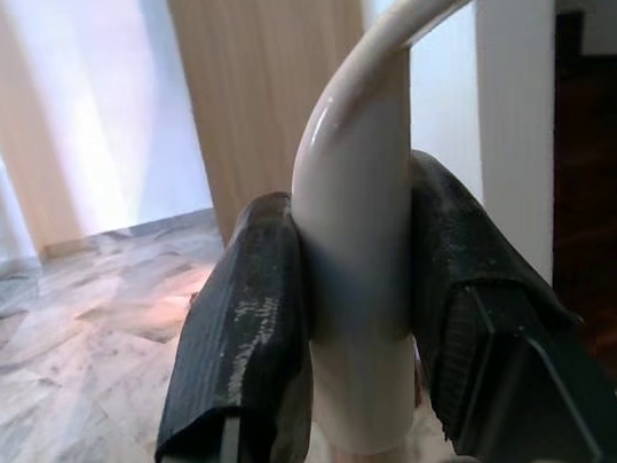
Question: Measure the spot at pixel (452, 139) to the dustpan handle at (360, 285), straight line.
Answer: 0.77m

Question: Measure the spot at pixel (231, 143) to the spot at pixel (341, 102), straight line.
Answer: 0.96m

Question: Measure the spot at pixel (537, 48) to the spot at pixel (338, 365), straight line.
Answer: 0.77m

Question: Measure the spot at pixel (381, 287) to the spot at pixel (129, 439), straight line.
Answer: 1.26m

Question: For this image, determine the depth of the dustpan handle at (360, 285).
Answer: 0.08m

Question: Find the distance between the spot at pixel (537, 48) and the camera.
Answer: 0.71m

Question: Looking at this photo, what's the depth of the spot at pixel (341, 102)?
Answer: 0.06m

